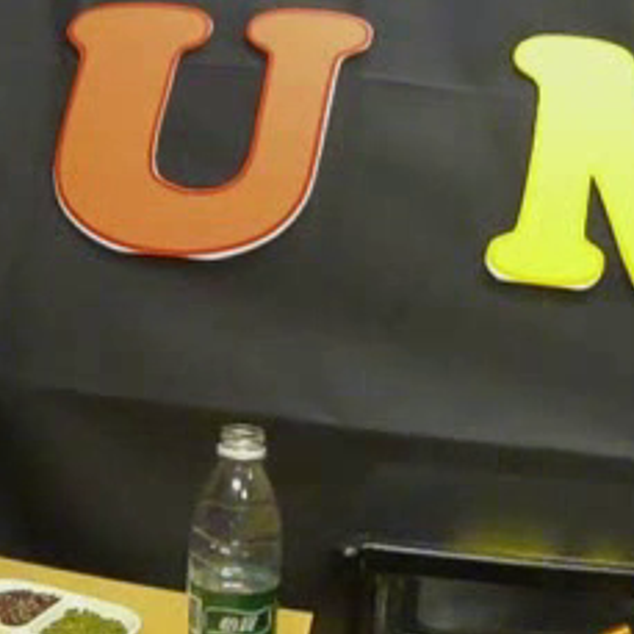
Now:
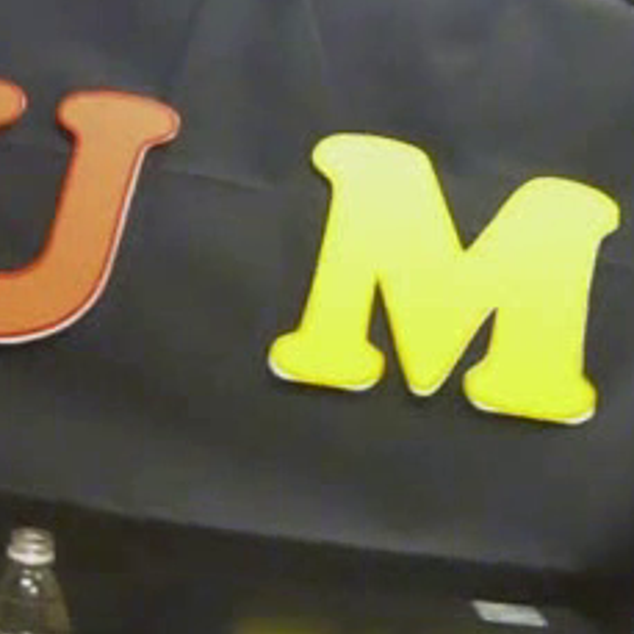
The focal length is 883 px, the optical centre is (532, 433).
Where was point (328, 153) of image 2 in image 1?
[529, 54]
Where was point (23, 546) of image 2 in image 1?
[233, 442]
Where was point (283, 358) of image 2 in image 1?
[501, 259]
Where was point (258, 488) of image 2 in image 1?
[484, 396]
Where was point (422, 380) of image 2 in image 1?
out of view
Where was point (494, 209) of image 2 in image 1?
out of view
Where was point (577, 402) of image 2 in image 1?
out of view
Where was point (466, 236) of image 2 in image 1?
out of view
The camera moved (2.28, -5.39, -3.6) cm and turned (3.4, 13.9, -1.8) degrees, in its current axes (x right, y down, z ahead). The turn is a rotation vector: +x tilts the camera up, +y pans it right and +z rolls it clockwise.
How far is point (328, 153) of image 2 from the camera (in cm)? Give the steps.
Match in image 1: (529, 54)
Lens distortion: too large to triangulate
Depth ≈ 81.0 cm
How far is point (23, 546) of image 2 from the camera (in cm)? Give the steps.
Match in image 1: (233, 442)
Lens distortion: too large to triangulate
Depth ≈ 47.6 cm
